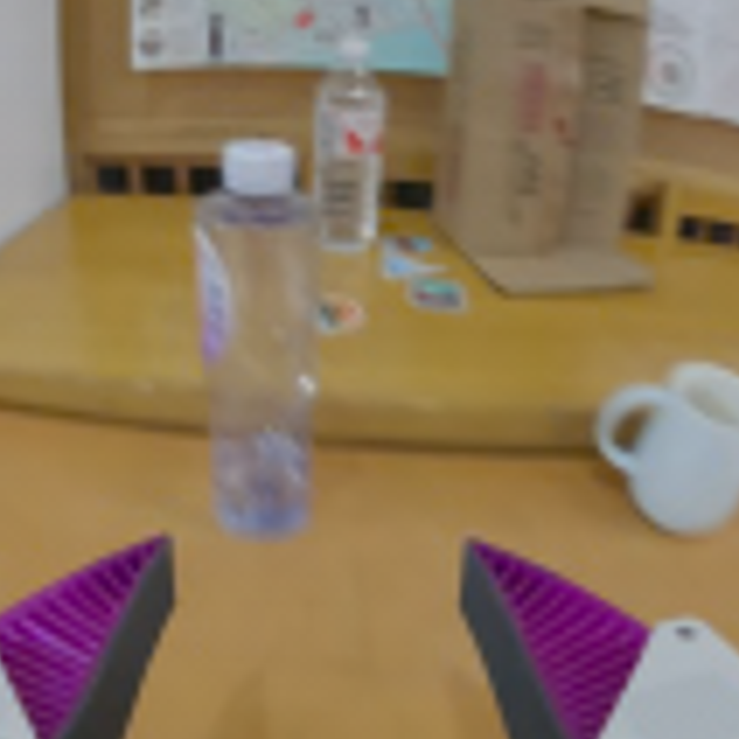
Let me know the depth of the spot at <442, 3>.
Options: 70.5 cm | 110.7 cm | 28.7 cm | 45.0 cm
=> 70.5 cm
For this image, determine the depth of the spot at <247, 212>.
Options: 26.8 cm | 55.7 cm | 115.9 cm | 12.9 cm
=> 26.8 cm
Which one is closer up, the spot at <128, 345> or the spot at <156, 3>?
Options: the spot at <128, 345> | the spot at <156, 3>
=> the spot at <128, 345>
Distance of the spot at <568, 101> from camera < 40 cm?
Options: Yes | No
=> No
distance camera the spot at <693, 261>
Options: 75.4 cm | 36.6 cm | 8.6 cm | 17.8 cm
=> 75.4 cm
